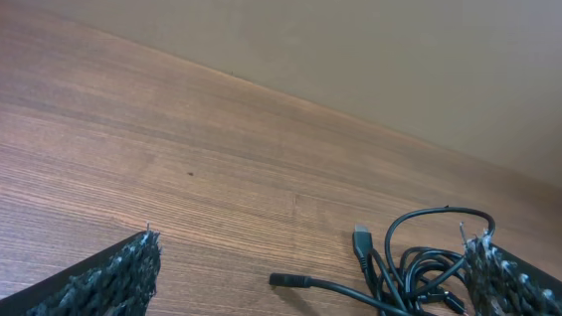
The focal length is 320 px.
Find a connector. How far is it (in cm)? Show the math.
Position in the image: (361, 237)
Opposite edges: (360, 224), (366, 269)
Apparent size = sqrt((366 - 360)^2 + (269 - 224)^2) = 45 px
True size ≈ 5.1 cm
Depth = focal length * true size / apparent size = 320 * 5.1 / 45 = 36.3 cm
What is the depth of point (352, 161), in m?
0.502
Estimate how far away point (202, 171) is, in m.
0.355
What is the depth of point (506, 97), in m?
0.655
